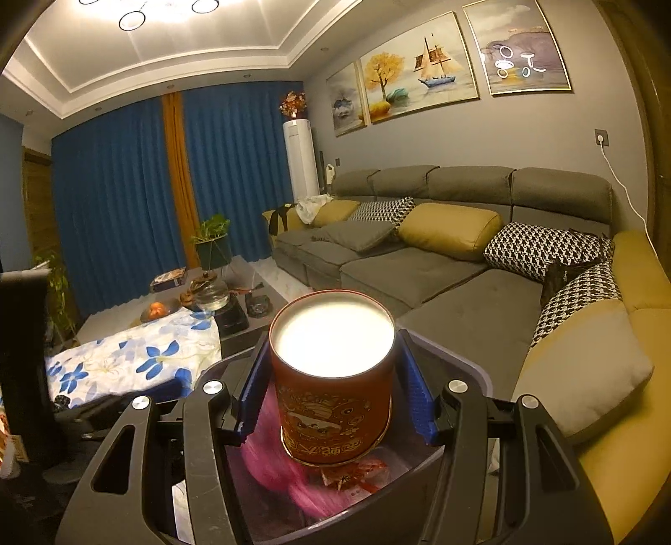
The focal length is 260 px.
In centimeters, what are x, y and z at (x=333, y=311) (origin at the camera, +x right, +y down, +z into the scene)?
(0.0, 1.6, 11.5)

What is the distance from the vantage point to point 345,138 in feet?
8.787

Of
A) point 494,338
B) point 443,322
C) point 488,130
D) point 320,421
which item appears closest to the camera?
point 320,421

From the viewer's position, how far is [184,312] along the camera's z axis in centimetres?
52.2

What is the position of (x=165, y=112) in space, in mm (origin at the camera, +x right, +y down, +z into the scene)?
(-2070, -1982, 2211)

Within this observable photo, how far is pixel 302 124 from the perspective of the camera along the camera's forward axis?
2.848 metres

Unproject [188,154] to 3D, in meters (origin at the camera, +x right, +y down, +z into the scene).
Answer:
(-1.754, -1.455, 2.532)

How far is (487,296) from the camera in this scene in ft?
2.917

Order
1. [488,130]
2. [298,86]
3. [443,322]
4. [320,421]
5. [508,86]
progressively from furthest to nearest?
[298,86], [488,130], [508,86], [443,322], [320,421]

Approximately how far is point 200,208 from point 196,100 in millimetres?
1443

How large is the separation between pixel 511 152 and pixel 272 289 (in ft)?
5.441

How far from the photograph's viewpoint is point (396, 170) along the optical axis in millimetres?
2027

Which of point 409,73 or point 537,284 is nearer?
point 537,284

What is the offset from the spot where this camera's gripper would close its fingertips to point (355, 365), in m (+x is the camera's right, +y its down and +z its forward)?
(0.007, -0.003, -0.038)

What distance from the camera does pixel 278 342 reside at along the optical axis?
0.101 m

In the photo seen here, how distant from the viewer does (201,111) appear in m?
2.447

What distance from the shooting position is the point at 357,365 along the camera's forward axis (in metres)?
0.092

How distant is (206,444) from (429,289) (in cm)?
111.1

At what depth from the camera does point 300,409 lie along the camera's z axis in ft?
0.312

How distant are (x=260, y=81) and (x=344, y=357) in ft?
12.581

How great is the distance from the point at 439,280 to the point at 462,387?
1146 millimetres

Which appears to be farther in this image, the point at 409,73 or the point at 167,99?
the point at 167,99

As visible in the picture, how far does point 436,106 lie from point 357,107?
1021 mm

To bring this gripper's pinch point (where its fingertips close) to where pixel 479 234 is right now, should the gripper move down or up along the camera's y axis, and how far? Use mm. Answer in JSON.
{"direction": "up", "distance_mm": 247}

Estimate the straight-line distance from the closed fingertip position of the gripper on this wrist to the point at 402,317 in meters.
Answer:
0.802

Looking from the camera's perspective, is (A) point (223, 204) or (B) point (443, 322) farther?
(A) point (223, 204)

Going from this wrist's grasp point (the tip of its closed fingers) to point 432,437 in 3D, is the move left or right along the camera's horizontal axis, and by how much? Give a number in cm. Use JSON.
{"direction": "right", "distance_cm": 2.8}
